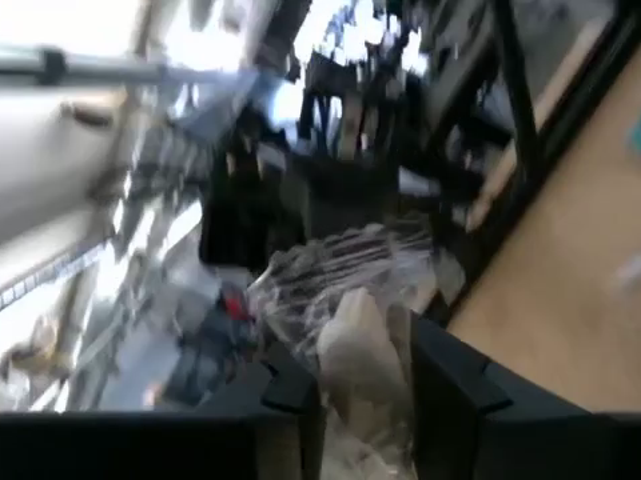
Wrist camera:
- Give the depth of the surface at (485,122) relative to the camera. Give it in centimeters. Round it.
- approximately 153 centimeters
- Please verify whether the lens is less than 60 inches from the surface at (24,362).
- no
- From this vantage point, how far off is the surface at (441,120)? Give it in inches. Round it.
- approximately 41 inches
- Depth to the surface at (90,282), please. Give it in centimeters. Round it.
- approximately 439 centimeters
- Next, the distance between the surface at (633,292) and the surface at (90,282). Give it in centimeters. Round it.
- approximately 483 centimeters
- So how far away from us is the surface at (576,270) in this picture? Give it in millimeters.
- approximately 443 millimeters
